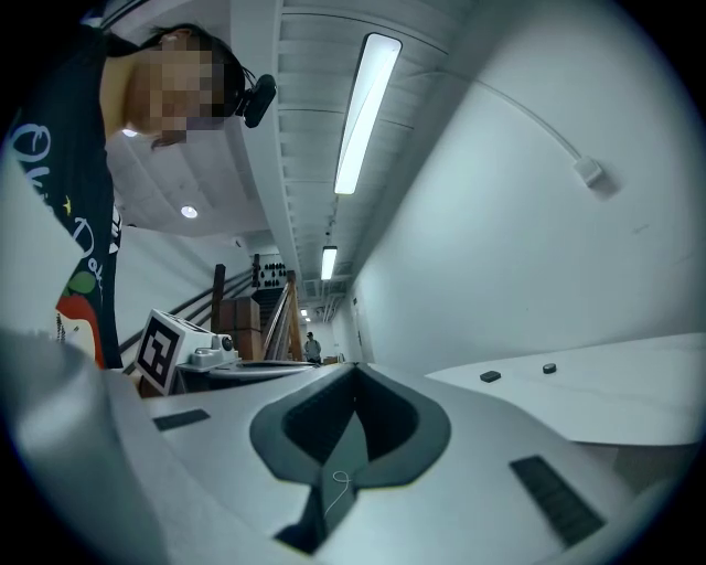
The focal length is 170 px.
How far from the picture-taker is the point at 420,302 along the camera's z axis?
1395 millimetres

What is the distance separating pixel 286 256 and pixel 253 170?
4.972ft

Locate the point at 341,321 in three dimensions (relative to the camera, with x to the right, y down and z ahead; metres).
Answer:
(-0.409, 1.167, 4.524)

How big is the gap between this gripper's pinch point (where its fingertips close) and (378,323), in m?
2.354

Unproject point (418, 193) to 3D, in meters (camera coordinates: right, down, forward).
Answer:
(0.527, -0.727, 1.263)

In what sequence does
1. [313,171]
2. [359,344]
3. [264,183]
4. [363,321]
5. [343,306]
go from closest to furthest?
[264,183], [313,171], [363,321], [359,344], [343,306]

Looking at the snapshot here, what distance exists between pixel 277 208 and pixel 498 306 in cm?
197.2

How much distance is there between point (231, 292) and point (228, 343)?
3759 mm

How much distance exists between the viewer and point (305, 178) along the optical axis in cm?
151.7

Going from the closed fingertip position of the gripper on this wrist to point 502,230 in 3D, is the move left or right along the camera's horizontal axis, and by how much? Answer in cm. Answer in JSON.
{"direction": "right", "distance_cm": 72.7}

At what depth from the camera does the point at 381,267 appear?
2168 mm

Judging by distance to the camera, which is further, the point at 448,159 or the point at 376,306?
the point at 376,306

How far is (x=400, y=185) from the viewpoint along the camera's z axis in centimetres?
150.3

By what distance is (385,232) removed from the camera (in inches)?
76.81

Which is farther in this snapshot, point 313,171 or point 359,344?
point 359,344

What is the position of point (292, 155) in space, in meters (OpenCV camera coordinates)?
(-0.573, -1.130, 1.245)

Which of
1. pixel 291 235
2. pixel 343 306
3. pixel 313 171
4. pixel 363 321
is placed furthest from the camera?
pixel 343 306

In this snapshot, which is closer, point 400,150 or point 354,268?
point 400,150

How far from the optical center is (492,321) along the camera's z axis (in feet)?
2.413

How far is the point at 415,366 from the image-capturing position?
4.963 feet

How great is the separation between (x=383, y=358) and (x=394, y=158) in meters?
2.540

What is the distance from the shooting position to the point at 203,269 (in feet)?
7.364

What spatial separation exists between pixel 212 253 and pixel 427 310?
12.041 ft

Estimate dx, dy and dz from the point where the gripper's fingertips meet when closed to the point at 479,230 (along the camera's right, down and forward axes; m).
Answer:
(0.691, -0.329, 0.674)

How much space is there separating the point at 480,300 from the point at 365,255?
2048 millimetres

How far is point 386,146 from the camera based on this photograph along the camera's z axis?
1314 millimetres

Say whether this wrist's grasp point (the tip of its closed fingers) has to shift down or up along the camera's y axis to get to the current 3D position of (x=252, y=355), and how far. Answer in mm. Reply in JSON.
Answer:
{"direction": "down", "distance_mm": 272}
